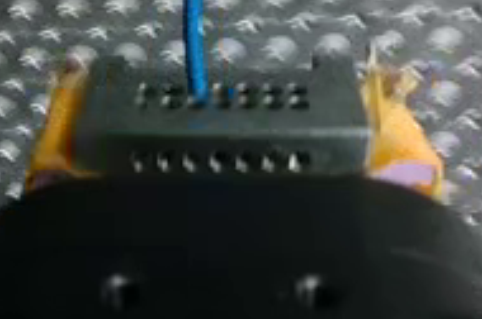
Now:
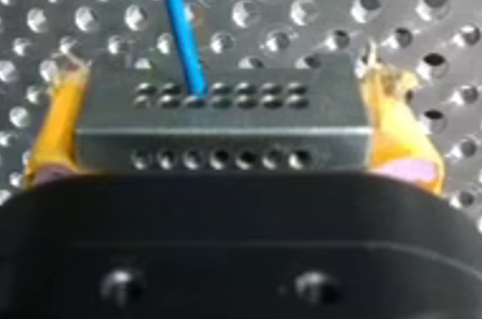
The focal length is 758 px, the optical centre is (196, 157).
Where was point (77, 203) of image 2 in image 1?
on the gripper
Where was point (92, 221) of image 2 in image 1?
on the gripper
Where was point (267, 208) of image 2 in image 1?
on the gripper
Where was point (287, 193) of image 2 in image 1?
on the gripper
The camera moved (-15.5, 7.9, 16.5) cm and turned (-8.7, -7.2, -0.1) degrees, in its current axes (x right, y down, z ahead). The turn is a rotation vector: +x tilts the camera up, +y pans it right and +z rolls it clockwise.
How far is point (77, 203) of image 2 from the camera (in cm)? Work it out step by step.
In image 1: it moves with the camera, so can't triangulate
Estimated depth ≈ 8.9 cm
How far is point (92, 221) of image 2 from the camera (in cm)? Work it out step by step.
In image 1: it moves with the camera, so can't triangulate
Estimated depth ≈ 8.6 cm
